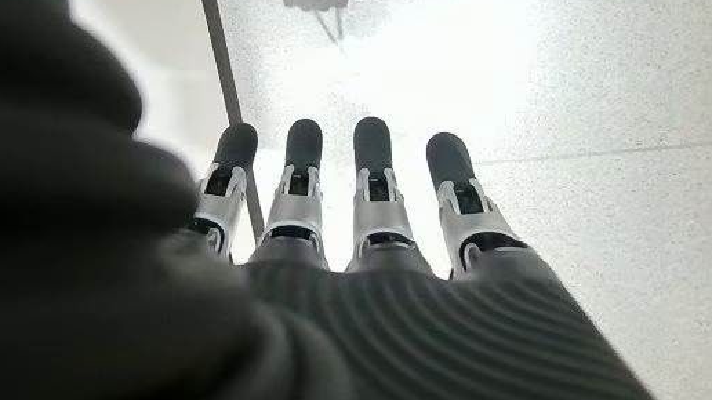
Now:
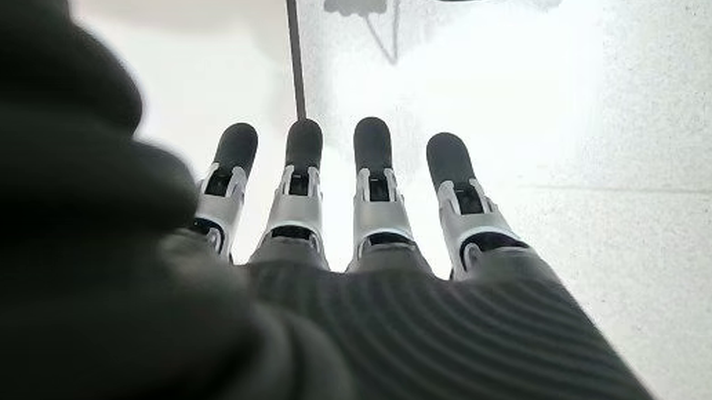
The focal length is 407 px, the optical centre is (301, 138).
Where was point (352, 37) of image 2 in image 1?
[279, 38]
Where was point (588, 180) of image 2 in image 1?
[511, 152]
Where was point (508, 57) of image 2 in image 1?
[426, 44]
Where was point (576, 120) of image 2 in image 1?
[494, 98]
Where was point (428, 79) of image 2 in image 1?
[355, 72]
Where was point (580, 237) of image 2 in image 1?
[510, 207]
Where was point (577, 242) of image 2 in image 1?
[508, 211]
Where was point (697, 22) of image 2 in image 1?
out of view
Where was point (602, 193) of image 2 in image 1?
[525, 164]
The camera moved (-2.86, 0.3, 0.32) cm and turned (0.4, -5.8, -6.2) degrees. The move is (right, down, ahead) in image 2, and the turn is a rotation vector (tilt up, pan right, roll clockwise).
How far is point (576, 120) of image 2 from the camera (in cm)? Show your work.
Match in image 1: (494, 98)
Lens distortion: small
Corrected for the turn = (494, 98) rotated by (-0.4, 5.8, 6.2) degrees = (550, 123)
Shift in x = 550 - 576 = -26 px
Pixels from centre = 550 - 301 = 249 px
Depth = (focal length * move right - pixels from centre * move ahead) / shift = (407 * (-2.86) - 249 * 0.32) / (-26) = (-1164.02 - 79.68) / (-26) = -1243.7 / (-26) = 47.8 cm
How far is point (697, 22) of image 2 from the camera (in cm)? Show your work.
Match in image 1: out of view, so can't triangulate
Estimated depth: about 42.9 cm
